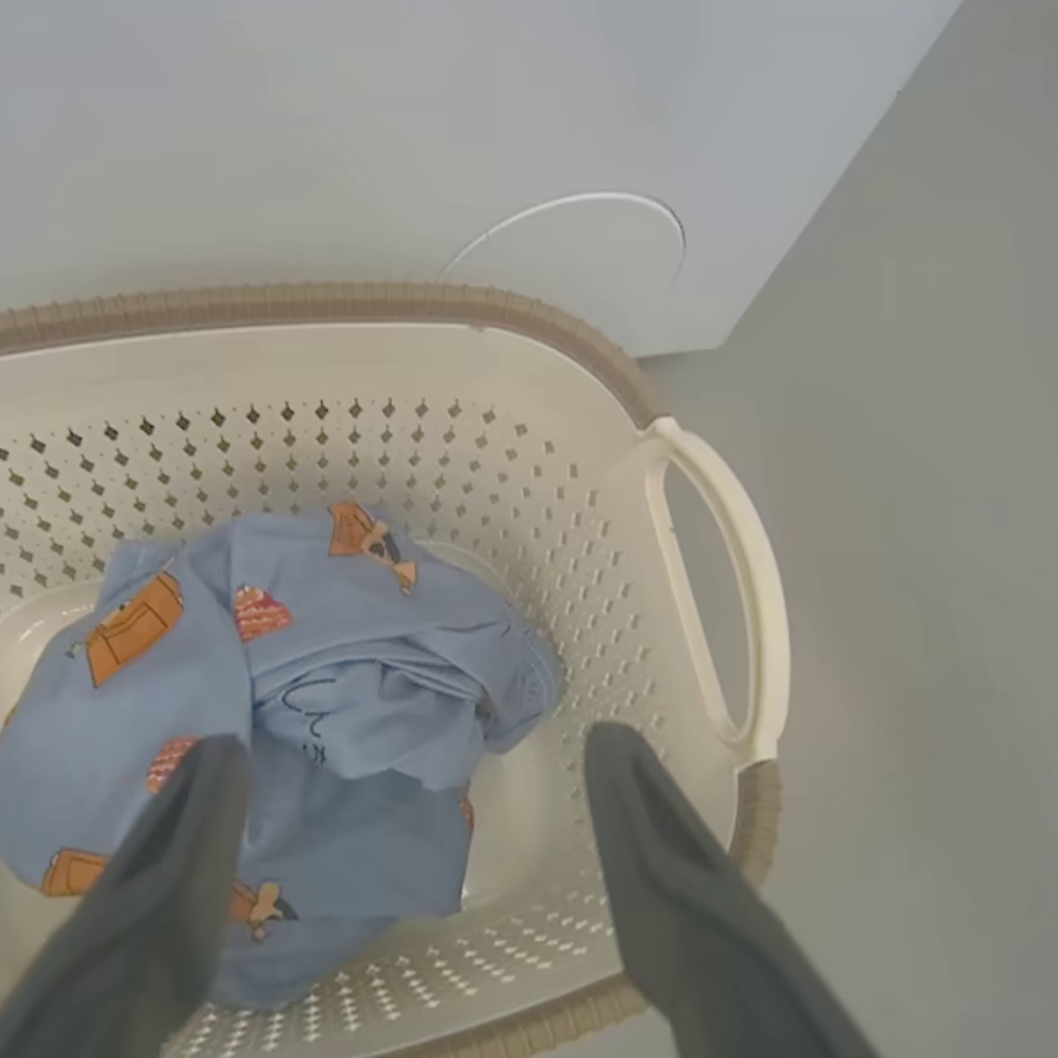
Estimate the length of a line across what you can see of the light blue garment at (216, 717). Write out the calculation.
Physical size ~ 15.0 cm
Opposite edges: (61, 634), (466, 853)
Apparent size = sqrt((466 - 61)**2 + (853 - 634)**2) = 460 px
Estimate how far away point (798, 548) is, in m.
0.41
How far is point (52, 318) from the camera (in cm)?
26.0
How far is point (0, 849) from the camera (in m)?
0.27
